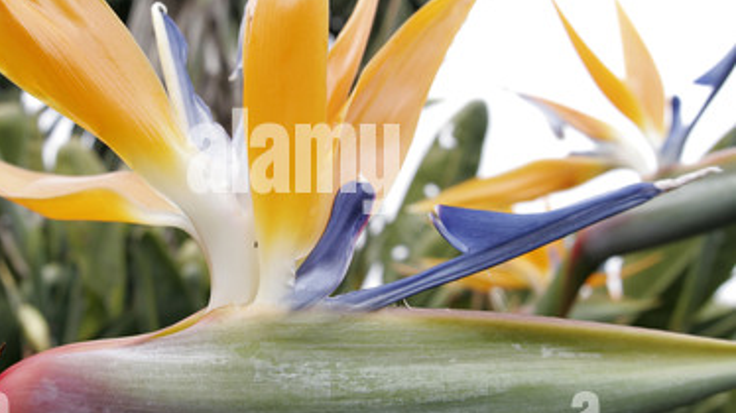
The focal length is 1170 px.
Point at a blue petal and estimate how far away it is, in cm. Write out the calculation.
Position in the image: (498, 242)
Edges: (325, 301), (660, 187)
Span in the image = √((660 − 325)² + (301 − 187)²) = 354 px
Real span ≈ 9.1 cm
Distance = focal length × real span / span in the image = 1170 × 9.1 / 354 = 30.1 cm
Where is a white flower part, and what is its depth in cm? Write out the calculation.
Position in the image: (685, 177)
Edges: (658, 187), (719, 168)
Span in the image = √((719 − 658)² + (187 − 168)²) = 64 px
Real span ≈ 1.7 cm
Distance = focal length × real span / span in the image = 1170 × 1.7 / 64 = 31.1 cm
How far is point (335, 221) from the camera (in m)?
0.322
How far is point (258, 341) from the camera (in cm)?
29.0
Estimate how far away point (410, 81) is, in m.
0.327
